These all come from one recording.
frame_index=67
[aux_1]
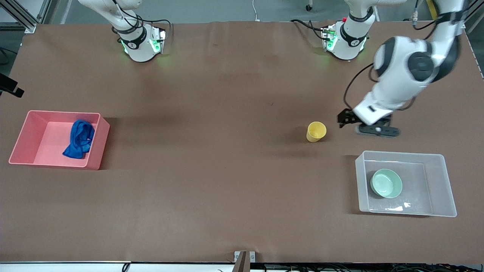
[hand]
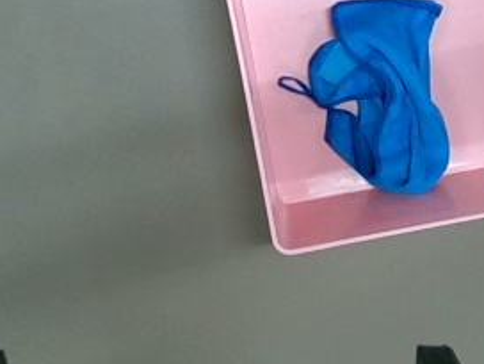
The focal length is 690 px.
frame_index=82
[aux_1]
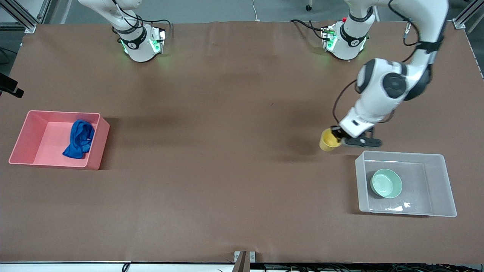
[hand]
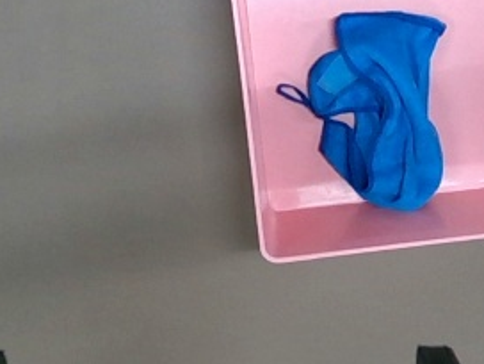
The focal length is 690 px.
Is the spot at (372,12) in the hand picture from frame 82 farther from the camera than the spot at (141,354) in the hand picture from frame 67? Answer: no
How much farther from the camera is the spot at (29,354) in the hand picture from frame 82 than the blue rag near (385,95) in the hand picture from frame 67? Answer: 4.0 inches
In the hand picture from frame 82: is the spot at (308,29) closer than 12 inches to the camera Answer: no
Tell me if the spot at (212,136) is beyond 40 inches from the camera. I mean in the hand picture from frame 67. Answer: no
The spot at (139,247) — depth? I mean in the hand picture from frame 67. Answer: 26.3 inches
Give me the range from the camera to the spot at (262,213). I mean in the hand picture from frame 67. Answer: 26.0 inches
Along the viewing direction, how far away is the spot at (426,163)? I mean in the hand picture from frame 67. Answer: 23.8 inches
